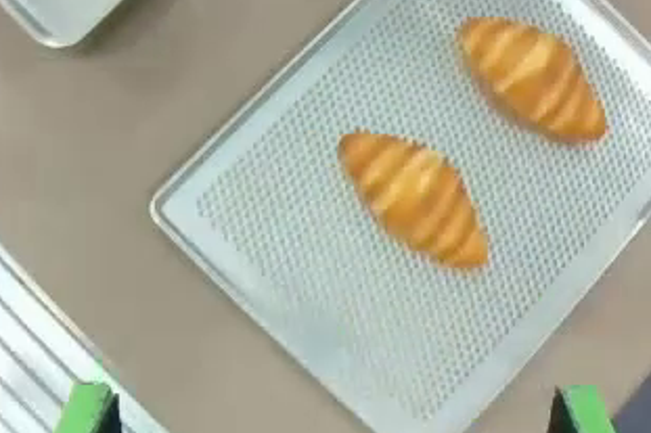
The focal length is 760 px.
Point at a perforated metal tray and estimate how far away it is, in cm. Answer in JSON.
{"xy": [413, 339], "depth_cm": 59.3}
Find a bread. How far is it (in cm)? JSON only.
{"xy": [409, 187], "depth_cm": 56.1}
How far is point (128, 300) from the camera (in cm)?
58.6
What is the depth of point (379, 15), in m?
0.62
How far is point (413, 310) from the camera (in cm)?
59.6
